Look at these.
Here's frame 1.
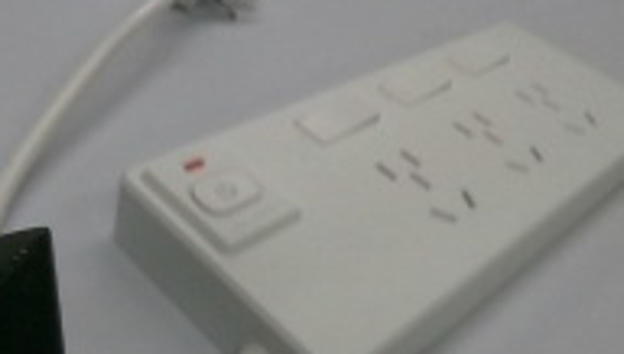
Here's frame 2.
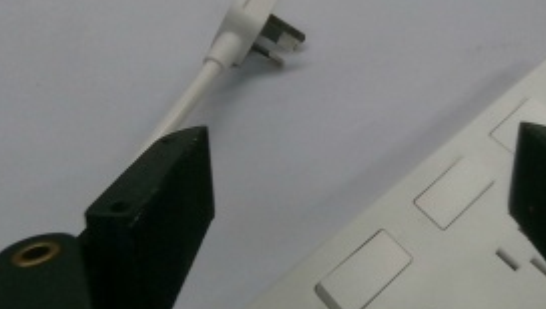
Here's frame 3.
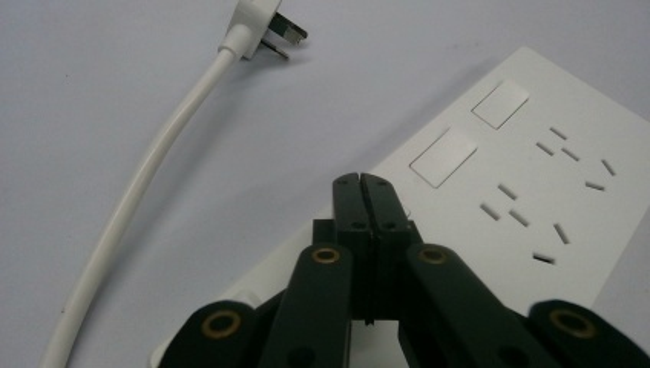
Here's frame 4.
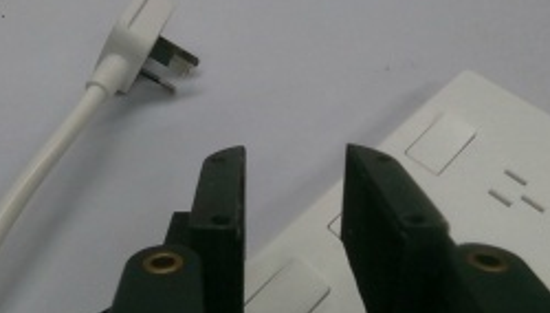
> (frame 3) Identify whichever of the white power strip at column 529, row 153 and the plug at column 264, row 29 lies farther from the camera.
The plug.
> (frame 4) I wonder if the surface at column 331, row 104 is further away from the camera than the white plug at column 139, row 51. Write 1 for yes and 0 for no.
1
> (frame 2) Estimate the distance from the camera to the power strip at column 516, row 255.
13.4 cm.
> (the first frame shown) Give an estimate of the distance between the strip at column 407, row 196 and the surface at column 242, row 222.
5.6 cm.
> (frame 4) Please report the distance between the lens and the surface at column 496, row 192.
16.4 cm.
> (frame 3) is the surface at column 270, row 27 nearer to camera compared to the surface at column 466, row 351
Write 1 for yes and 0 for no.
0
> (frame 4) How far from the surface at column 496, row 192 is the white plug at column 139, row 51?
13.9 cm.
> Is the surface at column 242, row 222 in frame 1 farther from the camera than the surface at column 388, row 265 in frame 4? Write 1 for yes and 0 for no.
1
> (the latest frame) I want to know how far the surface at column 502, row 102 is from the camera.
19.5 cm.
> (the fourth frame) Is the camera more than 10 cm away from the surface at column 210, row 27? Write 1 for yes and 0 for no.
1
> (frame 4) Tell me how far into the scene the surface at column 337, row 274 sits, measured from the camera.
13.7 cm.
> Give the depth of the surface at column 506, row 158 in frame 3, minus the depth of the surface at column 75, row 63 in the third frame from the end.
-8.3 cm.
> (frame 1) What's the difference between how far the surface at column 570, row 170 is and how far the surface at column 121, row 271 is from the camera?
4.8 cm.
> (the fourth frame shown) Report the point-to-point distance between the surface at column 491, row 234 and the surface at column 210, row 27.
16.4 cm.
